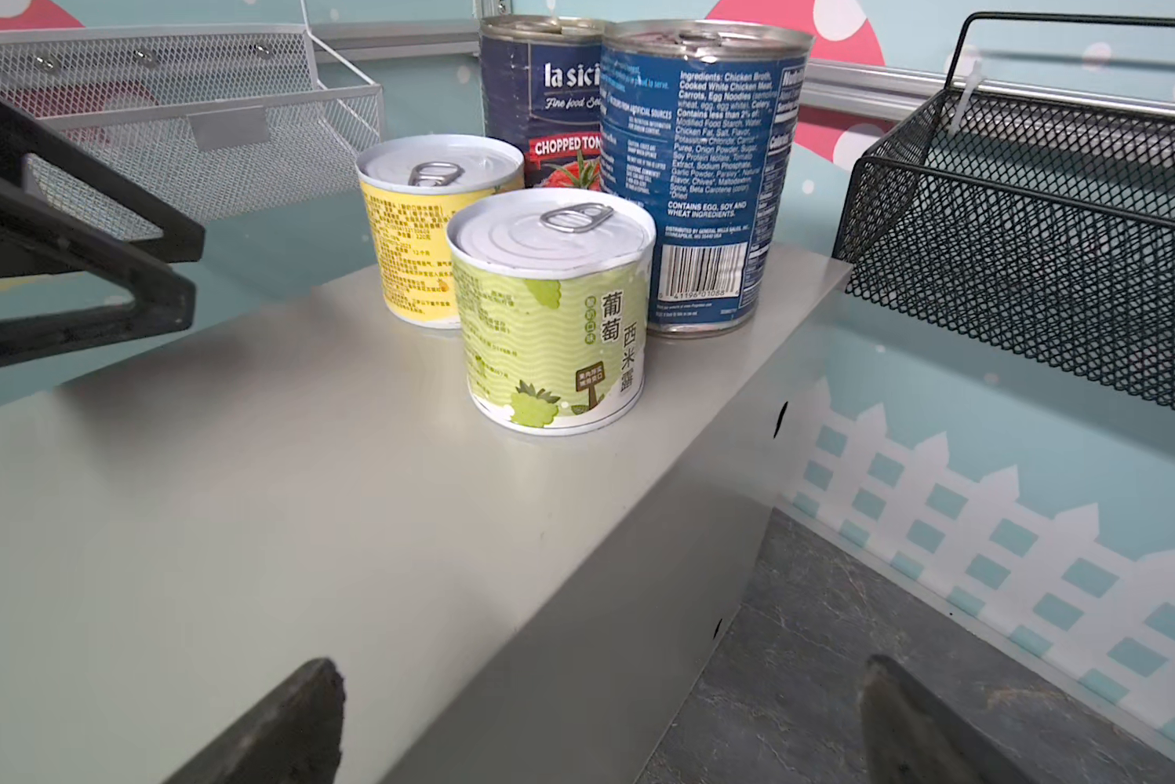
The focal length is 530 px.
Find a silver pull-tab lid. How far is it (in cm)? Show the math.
Location: (577, 216)
Edges: (545, 224), (613, 211)
Size in pixels = √((613 − 545)² + (224 − 211)²) = 69 px
Real size ≈ 2.7 cm
Depth = focal length × real size / size in pixels = 530 × 2.7 / 69 = 20.7 cm
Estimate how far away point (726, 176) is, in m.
0.212
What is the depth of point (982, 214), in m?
0.276
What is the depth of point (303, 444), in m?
0.189
